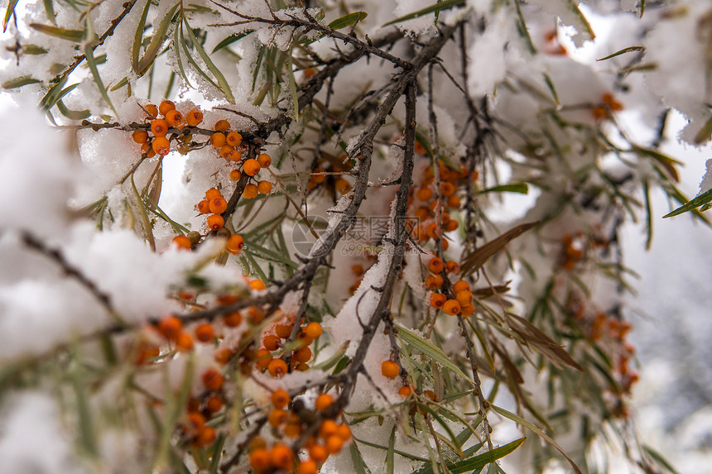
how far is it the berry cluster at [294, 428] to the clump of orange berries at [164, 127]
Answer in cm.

About 13.8 centimeters.

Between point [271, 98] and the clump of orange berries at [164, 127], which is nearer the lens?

The clump of orange berries at [164, 127].

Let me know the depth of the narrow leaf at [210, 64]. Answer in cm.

About 27.5 centimeters.

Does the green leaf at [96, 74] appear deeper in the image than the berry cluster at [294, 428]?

Yes.

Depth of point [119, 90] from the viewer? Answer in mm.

About 300 millimeters.

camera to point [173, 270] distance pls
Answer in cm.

About 18.4 centimeters.

